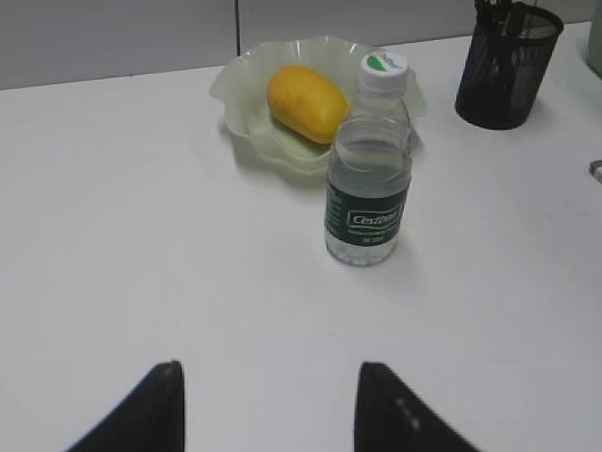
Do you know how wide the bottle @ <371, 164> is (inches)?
Approximately 2.3 inches.
